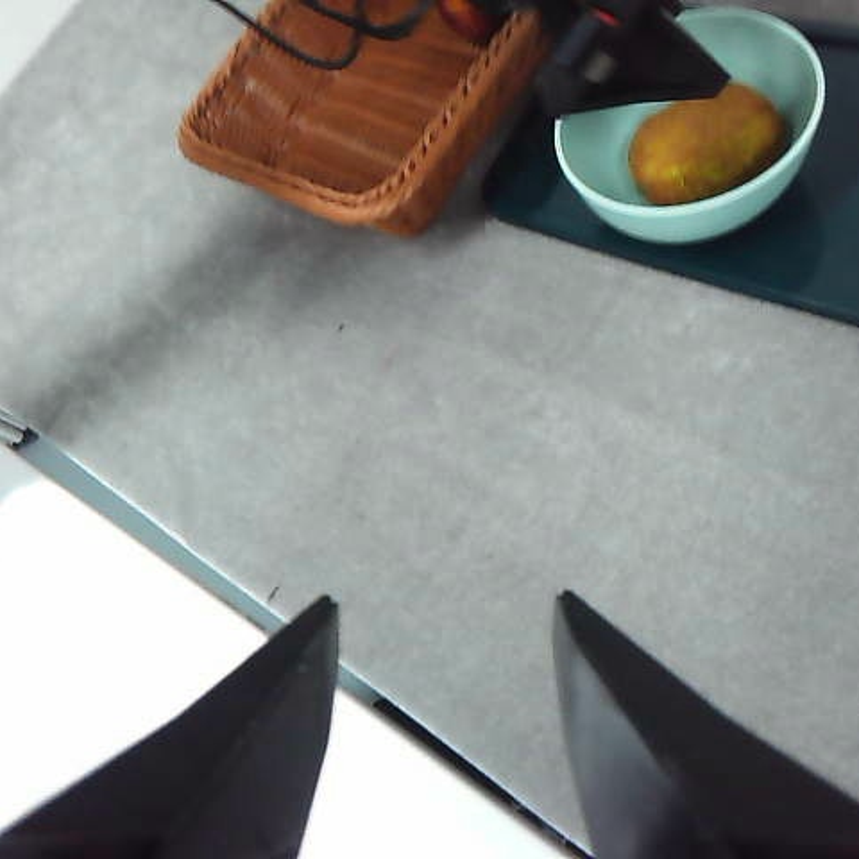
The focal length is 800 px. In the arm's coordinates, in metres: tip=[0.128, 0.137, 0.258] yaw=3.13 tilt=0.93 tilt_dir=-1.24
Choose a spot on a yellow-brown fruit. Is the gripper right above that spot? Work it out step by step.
Yellow-brown fruit: at (705, 144)
Where the gripper would land: (690, 769)
Offset right in the picture ≈ 0.051 m
Offset up in the picture ≈ 0.264 m
Picture right, in the arm's axes = (cos(yaw), sin(yaw)) = (cos(3.13), sin(3.13)) = (-1.000, 0.012)
Picture up, in the arm's axes = (-sin(yaw), cos(yaw)) = (-0.012, -1.000)
Move = offset right × picture right + offset up × picture up = 0.051 × (-1.000, 0.012) + 0.264 × (-0.012, -1.000) = (-0.054, -0.263) m
New position = tip + move = (0.128, 0.137) + (-0.054, -0.263) = (0.074, -0.126) m
Length of the move = √((-0.054)² + (-0.263)²) = 0.268 m
Lined up (within 0.02 m)? 0.268 ≥ 0.02, so no
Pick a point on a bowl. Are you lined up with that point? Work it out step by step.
Bowl: at (670, 212)
Where the gripper would land: (690, 769)
Offset right in the picture ≈ 0.031 m (as if seen from straight overhead; perspective puts the point's pixel left of the landing spot)
Offset up in the picture ≈ 0.224 m
Picture right, in the arm's axes = (cos(yaw), sin(yaw)) = (cos(3.13), sin(3.13)) = (-1.000, 0.012)
Picture up, in the arm's axes = (-sin(yaw), cos(yaw)) = (-0.012, -1.000)
Move = offset right × picture right + offset up × picture up = 0.031 × (-1.000, 0.012) + 0.224 × (-0.012, -1.000) = (-0.034, -0.224) m
New position = tip + move = (0.128, 0.137) + (-0.034, -0.224) = (0.094, -0.087) m
Length of the move = √((-0.034)² + (-0.224)²) = 0.227 m
Lined up (within 0.02 m)? 0.227 ≥ 0.02, so no
